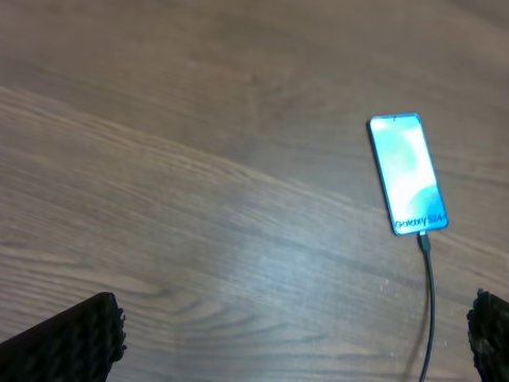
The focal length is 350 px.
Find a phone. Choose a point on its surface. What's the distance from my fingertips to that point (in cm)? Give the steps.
Where the fingertips would meet: pixel (283, 313), depth ≈ 9.5 cm
Phone: pixel (415, 201), depth ≈ 43.6 cm
Forward = object depth - fingertip depth = 43.6 - 9.5 = 34.1 cm
Right of the fingertips ≈ 16.3 cm
Down from the fingertips ≈ -2.2 cm
Total distance = √(forward² + right² + down²) = √(34.1² + 16.3² + (-2.2)²) = 37.9 cm
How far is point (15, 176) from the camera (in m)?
0.376
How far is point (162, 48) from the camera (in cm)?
44.4
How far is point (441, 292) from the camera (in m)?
0.419
